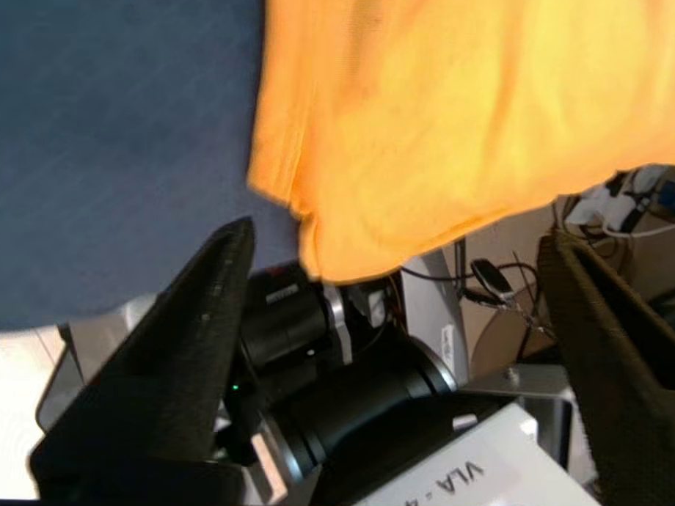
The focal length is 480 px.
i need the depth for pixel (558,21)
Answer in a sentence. The camera is 0.162 m from pixel (558,21).
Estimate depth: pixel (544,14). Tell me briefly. Around 0.157 m.
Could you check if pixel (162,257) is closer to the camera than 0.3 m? yep
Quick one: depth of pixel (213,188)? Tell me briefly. Looks like 0.145 m.
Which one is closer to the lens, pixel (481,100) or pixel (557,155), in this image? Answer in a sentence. I'd say pixel (481,100).
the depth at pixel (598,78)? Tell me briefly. About 0.190 m from the camera.
